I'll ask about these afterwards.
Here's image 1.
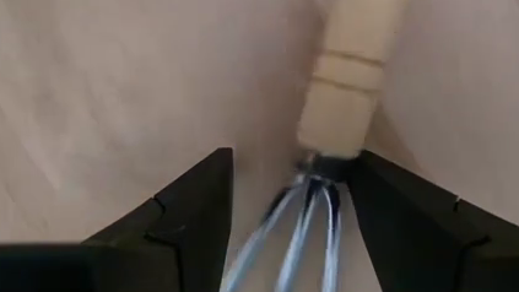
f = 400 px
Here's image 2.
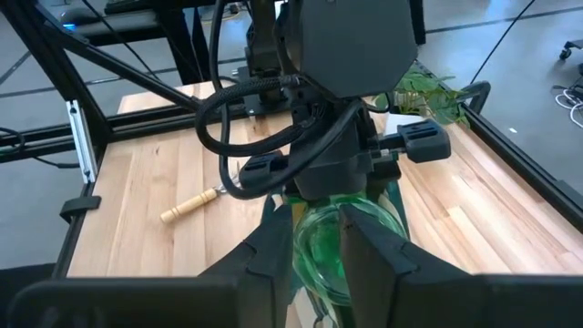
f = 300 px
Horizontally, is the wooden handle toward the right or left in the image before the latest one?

Right

